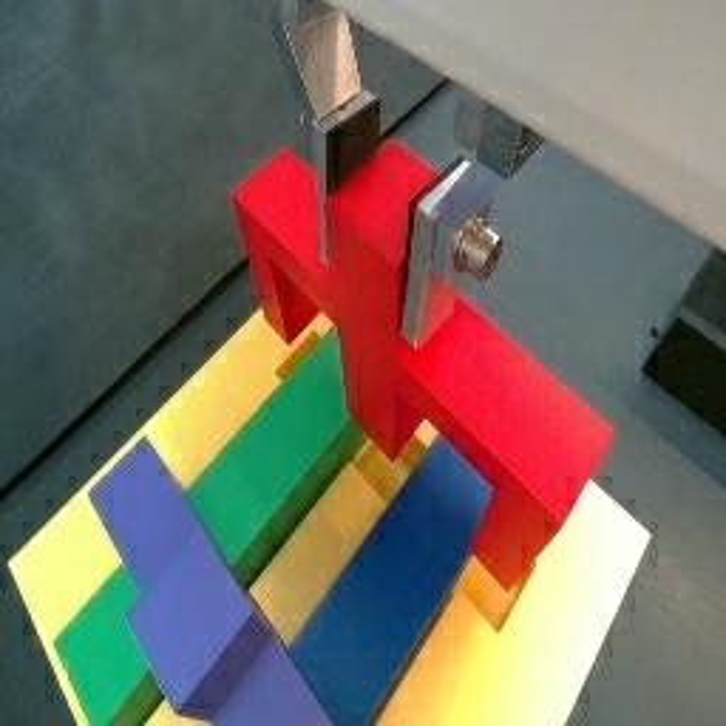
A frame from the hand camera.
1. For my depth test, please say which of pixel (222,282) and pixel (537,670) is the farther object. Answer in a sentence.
Pixel (222,282) is further.
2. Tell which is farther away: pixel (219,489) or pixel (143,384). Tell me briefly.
Pixel (143,384), I'd say.
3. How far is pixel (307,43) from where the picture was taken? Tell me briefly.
115 millimetres.
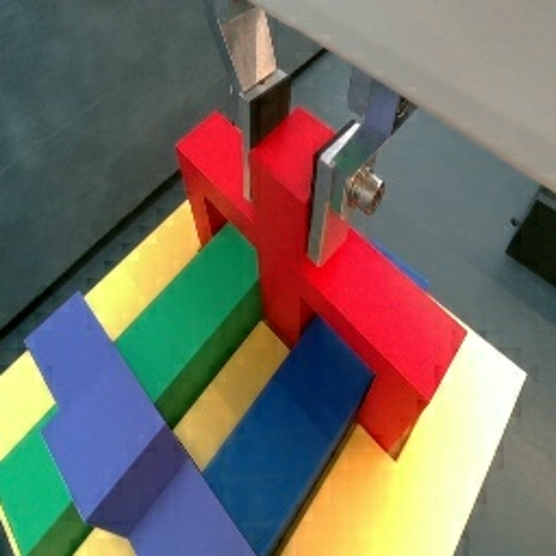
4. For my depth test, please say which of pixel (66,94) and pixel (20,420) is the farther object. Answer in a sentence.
Pixel (66,94) is further.
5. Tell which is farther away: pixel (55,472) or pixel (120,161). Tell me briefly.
Pixel (120,161), I'd say.
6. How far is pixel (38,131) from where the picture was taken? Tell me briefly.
281 millimetres.
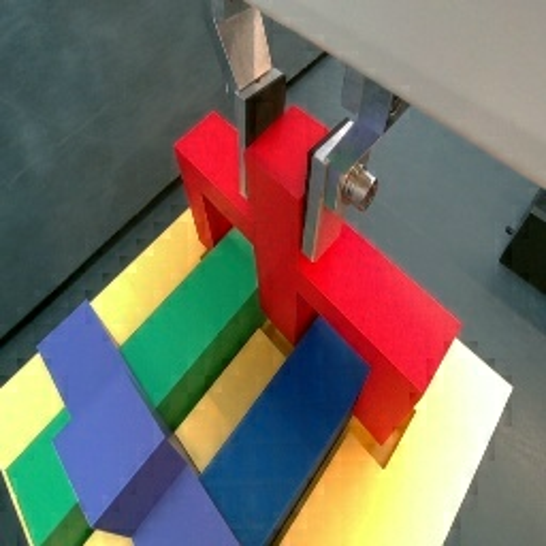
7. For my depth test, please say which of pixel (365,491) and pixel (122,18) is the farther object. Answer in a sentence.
Pixel (122,18) is further.
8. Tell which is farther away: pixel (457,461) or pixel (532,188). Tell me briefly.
Pixel (532,188), I'd say.
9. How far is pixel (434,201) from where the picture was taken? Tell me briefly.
326 millimetres.
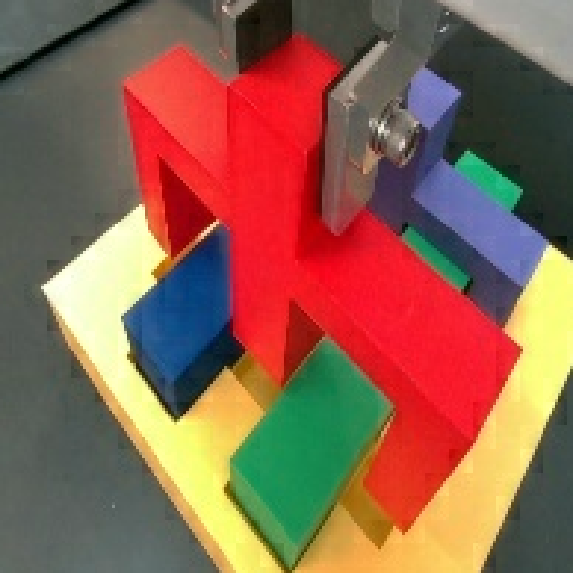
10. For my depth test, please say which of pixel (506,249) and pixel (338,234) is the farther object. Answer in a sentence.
Pixel (506,249) is further.
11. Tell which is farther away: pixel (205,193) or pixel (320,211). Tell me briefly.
Pixel (205,193), I'd say.
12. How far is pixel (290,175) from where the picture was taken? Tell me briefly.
128 millimetres.
